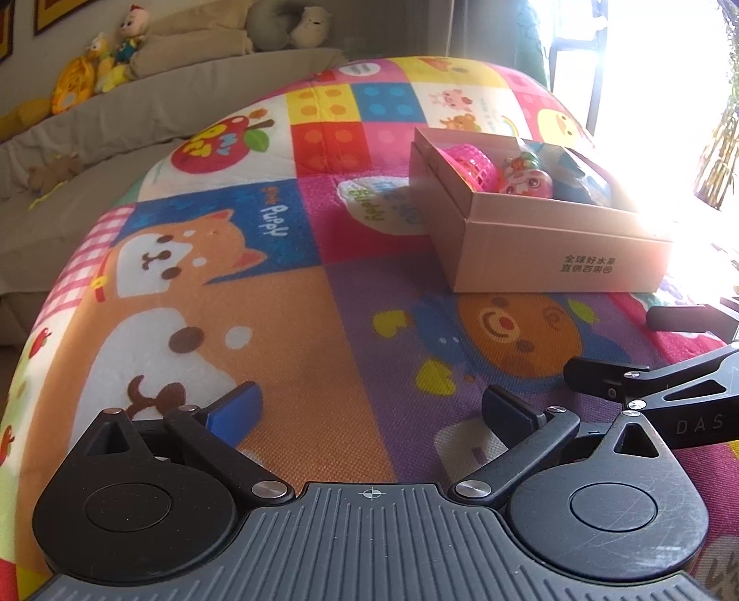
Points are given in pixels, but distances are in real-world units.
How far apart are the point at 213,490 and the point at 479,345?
159 millimetres

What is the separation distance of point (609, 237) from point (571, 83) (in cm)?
325.2

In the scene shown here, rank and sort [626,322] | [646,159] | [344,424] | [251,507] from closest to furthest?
[251,507]
[344,424]
[626,322]
[646,159]

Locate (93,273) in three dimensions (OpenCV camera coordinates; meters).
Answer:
(-0.242, -0.027, 0.229)

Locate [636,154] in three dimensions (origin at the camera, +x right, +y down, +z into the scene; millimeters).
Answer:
(1994, -1129, 1835)

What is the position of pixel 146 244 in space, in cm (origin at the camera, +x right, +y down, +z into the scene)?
(-20.5, -5.5, 26.5)

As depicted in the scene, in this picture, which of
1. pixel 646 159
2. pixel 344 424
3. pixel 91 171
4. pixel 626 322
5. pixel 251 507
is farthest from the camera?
pixel 646 159

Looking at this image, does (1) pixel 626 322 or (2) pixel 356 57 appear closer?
(1) pixel 626 322

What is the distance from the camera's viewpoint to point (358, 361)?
0.176m

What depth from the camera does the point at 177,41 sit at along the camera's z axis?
0.816 m

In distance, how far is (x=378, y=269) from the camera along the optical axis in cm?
24.1

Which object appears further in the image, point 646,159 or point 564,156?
point 646,159

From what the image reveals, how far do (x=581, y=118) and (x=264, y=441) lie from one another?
3.219m

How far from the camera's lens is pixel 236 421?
0.115 m

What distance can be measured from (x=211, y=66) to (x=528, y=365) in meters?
1.276

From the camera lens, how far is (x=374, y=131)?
434mm

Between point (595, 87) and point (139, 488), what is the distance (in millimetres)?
3194

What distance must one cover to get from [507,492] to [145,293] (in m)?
0.251

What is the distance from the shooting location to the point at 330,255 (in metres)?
0.255

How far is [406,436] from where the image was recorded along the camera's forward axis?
143 millimetres

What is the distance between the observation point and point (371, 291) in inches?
8.71

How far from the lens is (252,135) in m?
0.395

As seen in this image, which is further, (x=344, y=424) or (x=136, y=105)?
(x=136, y=105)
